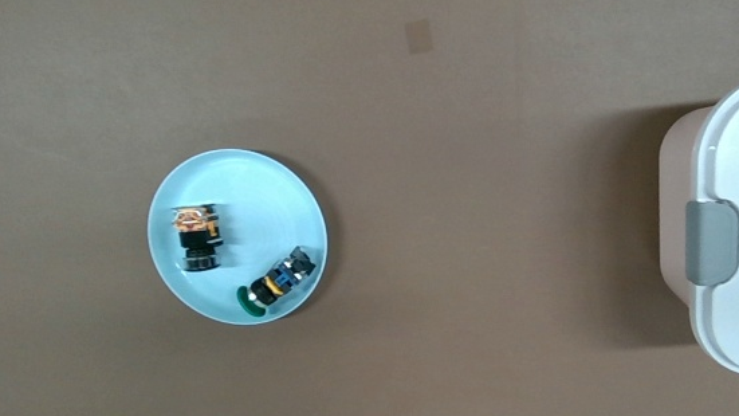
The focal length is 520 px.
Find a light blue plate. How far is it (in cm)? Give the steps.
Pixel: (268, 210)
Edge pixels: (173, 171), (302, 301)
Apparent span = √((302 - 173)² + (301 - 171)²) = 183 px
Real span ≈ 18.4 cm
Distance from the camera = focal length · real span / apparent span = 520 · 18.4 / 183 = 52.3 cm
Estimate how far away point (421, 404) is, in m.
0.589
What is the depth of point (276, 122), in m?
0.523
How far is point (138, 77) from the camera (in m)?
0.514
